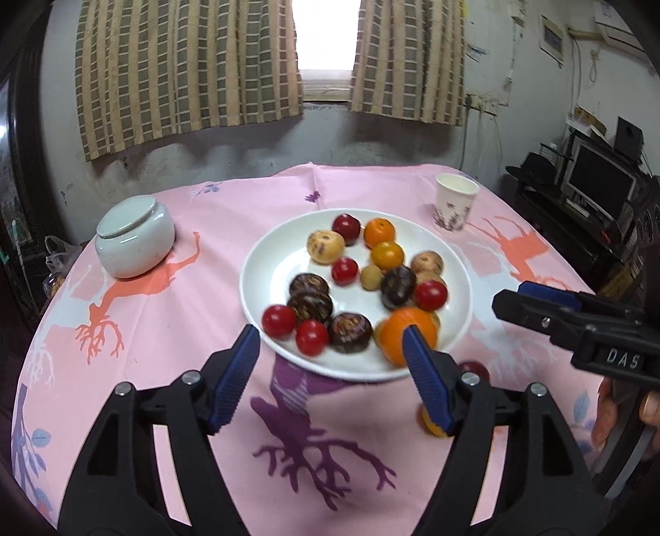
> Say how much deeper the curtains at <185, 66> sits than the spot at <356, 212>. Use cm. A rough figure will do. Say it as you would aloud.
fifteen centimetres
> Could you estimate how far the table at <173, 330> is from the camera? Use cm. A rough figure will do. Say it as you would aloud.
twenty-three centimetres
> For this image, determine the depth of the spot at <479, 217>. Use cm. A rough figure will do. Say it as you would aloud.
forty-two centimetres
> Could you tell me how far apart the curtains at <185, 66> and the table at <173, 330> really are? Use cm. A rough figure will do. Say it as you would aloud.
seventy-nine centimetres
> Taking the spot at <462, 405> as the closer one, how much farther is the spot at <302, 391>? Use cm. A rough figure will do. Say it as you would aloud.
thirteen centimetres
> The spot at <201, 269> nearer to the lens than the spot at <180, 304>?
nope
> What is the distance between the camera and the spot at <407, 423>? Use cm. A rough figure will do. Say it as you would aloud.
seventeen centimetres
